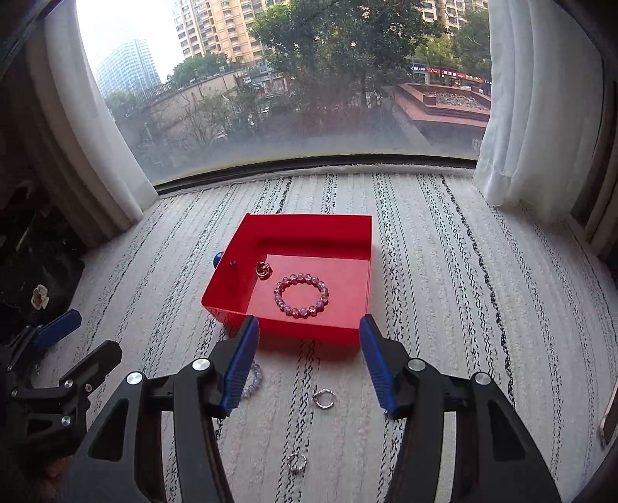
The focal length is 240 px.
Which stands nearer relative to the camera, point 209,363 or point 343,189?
point 209,363

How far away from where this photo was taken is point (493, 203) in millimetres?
384

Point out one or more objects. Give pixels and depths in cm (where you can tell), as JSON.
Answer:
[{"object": "red tray", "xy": [236, 255], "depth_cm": 35.2}, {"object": "small ring", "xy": [264, 270]}, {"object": "pink bead bracelet", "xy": [301, 296]}]

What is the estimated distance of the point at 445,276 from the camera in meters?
0.308

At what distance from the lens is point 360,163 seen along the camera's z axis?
508 mm

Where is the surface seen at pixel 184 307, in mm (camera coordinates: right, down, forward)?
(-202, 82, 350)

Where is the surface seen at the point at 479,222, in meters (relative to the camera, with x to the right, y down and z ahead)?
(0.330, -0.068, 0.364)

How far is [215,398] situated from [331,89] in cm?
55.1

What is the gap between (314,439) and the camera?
0.203m

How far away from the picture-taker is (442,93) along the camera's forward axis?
0.370m

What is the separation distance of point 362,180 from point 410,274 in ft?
0.863

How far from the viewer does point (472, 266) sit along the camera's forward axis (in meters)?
0.310

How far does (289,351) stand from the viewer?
0.280 m

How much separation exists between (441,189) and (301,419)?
496 millimetres

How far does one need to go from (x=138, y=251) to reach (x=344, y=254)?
48.5 cm

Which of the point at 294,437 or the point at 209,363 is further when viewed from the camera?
the point at 294,437

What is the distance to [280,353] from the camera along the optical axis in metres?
0.280

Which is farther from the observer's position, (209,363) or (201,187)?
(201,187)
